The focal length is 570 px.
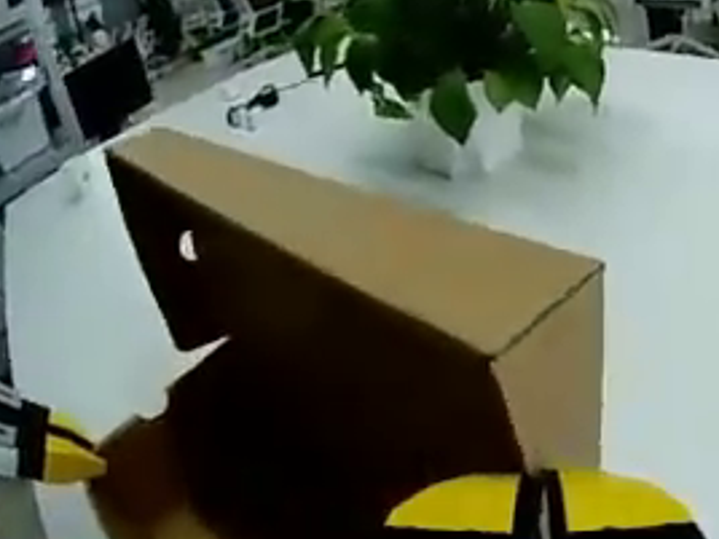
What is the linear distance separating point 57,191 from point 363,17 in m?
1.050

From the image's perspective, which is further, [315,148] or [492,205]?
[315,148]

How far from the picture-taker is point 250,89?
56.59 inches

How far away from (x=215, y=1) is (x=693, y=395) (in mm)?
6605

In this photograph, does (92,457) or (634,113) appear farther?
(634,113)

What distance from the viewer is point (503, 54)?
21.83 inches

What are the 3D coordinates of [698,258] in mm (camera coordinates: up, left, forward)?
(6, -300, 439)

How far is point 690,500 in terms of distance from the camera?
276 mm

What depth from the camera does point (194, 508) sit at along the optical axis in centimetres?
39.7

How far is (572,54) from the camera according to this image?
1.786ft

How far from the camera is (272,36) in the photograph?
17.531ft

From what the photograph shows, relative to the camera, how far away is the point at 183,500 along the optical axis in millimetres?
397

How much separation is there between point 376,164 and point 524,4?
13.23 inches

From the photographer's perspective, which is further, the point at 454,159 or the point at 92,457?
the point at 454,159

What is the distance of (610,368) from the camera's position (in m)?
0.383

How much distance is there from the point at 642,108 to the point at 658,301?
43.5 cm

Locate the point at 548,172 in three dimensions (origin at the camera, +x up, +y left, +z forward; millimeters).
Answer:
(116, -225, 644)

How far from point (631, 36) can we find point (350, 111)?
10.378 ft

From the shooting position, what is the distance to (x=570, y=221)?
55.0cm

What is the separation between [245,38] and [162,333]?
530.9 cm

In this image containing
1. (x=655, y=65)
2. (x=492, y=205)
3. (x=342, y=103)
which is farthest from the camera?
(x=342, y=103)

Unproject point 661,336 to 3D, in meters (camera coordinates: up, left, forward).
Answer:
(-0.055, -0.227, 0.386)

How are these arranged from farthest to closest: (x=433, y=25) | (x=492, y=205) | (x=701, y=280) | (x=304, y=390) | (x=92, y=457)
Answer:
(x=492, y=205)
(x=433, y=25)
(x=701, y=280)
(x=92, y=457)
(x=304, y=390)
